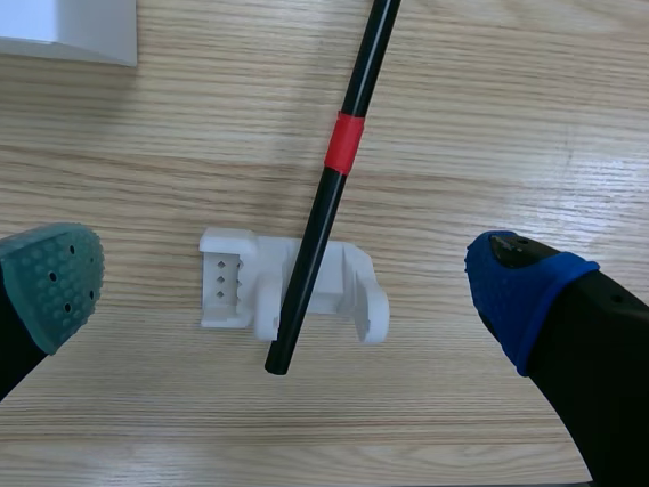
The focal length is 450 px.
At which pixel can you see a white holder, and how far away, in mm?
[266,290], 191 mm

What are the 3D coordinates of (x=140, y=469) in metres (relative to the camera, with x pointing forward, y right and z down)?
(0.271, -0.111, 0.136)

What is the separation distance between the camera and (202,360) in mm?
254

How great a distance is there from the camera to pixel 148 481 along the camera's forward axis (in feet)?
0.900

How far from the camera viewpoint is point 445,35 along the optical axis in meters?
0.217

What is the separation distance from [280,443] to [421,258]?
143mm

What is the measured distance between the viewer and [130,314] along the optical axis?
24.1 centimetres

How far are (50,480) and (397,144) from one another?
28.0 centimetres

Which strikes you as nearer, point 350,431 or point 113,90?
point 113,90

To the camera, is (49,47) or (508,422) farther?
(508,422)

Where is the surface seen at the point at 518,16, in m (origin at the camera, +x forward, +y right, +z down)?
(0.218, 0.097, -0.114)

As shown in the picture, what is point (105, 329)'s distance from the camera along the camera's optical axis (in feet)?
0.793

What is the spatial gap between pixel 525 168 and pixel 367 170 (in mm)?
88

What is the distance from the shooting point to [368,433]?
282 millimetres

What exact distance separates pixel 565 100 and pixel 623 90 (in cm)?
3.4

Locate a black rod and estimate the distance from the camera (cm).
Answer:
(341, 153), 20.0 cm

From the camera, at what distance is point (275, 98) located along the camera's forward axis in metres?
0.216

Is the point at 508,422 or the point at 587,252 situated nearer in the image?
the point at 587,252

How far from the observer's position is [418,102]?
0.225 metres
